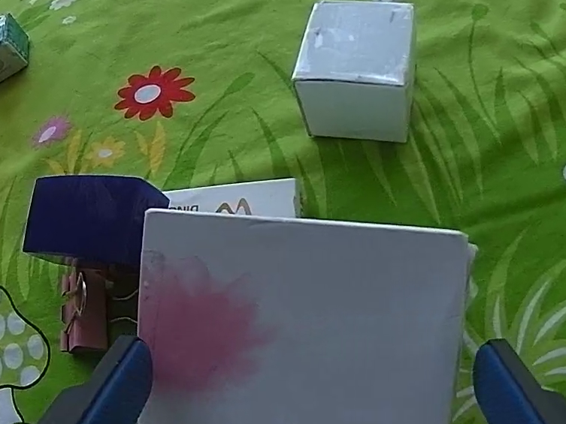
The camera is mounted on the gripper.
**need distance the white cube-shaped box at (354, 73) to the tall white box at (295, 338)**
That's roughly 3.5 in.

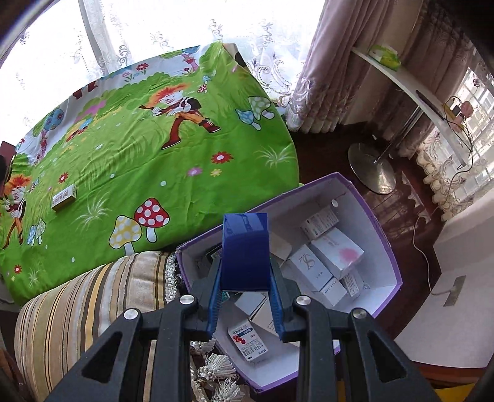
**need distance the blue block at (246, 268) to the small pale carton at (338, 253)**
That's roughly 10.6 in.

